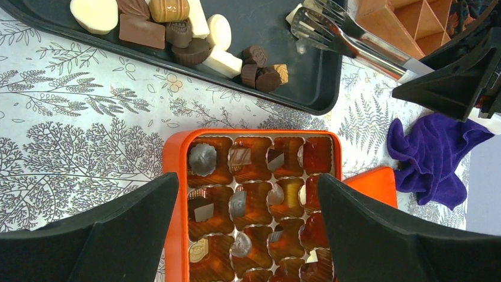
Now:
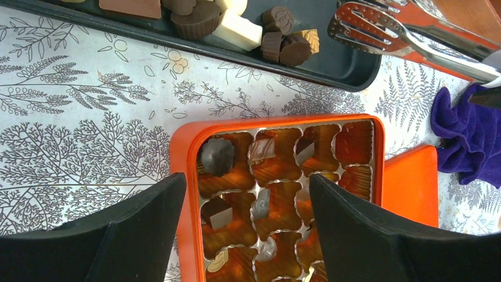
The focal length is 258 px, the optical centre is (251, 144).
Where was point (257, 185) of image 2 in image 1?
[234, 180]
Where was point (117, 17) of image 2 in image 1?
[130, 46]
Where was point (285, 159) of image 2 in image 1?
[259, 165]
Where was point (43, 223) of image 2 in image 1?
[52, 207]
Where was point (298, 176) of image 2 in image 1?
[269, 177]
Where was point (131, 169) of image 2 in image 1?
[130, 166]
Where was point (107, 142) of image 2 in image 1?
[112, 142]
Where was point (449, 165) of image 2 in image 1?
[406, 186]
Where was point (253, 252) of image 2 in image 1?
[230, 241]
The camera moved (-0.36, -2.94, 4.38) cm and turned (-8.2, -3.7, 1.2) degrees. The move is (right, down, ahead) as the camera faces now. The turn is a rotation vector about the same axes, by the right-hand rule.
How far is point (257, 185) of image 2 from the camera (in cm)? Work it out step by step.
Same point in image 1: (234, 180)
Lens distortion: small
Corrected for the turn = (234, 180) rotated by (8.2, 3.7, -1.2) degrees = (251, 143)
Disparity in y = 143 - 185 = -42 px
Pixels from centre = 143 - 144 = -1 px
Depth = (focal length * move down - pixels from centre * move ahead) / disparity = (258 * (-2.94) - (-1) * 4.38) / (-42) = (-758.52 - (-4.38)) / (-42) = -754.14 / (-42) = 18.0 cm
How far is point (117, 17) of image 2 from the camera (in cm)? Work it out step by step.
Same point in image 1: (130, 46)
Lens distortion: small
Corrected for the turn = (130, 46) rotated by (8.2, 3.7, -1.2) degrees = (140, 7)
Disparity in x = 140 - 117 = 23 px
Pixels from centre = 140 - 251 = -111 px
Depth = (focal length * move right - pixels from centre * move ahead) / disparity = (258 * (-0.36) - (-111) * 4.38) / 23 = (-92.88 - (-486.18)) / 23 = 393.3 / 23 = 17.1 cm
